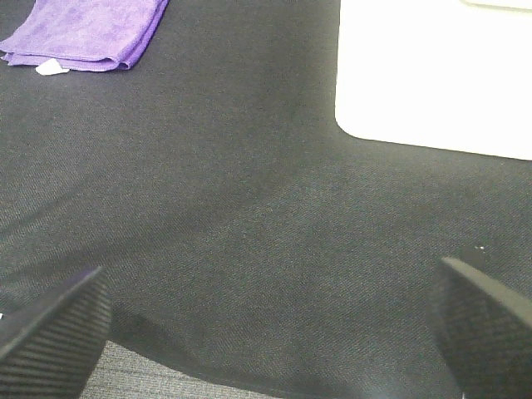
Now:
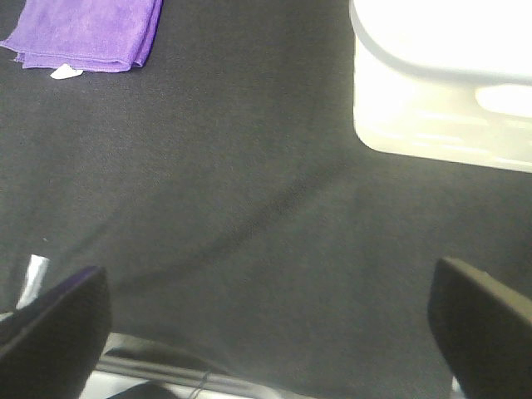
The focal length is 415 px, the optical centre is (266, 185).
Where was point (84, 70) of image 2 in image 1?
[70, 68]
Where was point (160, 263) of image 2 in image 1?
[118, 237]
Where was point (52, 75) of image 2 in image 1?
[36, 71]
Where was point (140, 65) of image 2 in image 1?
[128, 67]
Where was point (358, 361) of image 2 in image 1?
[347, 343]
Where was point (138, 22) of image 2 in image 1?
[132, 34]
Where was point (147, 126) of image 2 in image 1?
[126, 114]
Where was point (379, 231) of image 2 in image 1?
[364, 208]
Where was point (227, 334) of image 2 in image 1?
[188, 313]
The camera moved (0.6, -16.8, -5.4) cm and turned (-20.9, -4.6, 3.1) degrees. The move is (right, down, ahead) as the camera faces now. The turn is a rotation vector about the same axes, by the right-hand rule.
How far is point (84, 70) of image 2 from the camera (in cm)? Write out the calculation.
Same point in image 1: (70, 68)
Lens distortion: small
With the camera's turn undone = (70, 68) rotated by (20.9, 4.6, -3.1) degrees = (66, -102)
Shift in y = -102 − 70 = -172 px
Pixels from centre = -102 − 185 = -287 px
Depth = (focal length × move down − pixels from centre × move ahead) ÷ shift = (415 × (-16.8) − (-287) × (-5.4)) ÷ (-172) = (-6972 − 1549.8) ÷ (-172) = -8521.8 ÷ (-172) = 49.5 cm
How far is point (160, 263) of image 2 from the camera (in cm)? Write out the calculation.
Same point in image 1: (118, 237)
Lens distortion: small
With the camera's turn undone = (118, 237) rotated by (20.9, 4.6, -3.1) degrees = (151, 91)
Shift in y = 91 − 263 = -172 px
Pixels from centre = 91 − 185 = -94 px
Depth = (focal length × move down − pixels from centre × move ahead) ÷ shift = (415 × (-16.8) − (-94) × (-5.4)) ÷ (-172) = (-6972 − 507.6) ÷ (-172) = -7479.6 ÷ (-172) = 43.5 cm
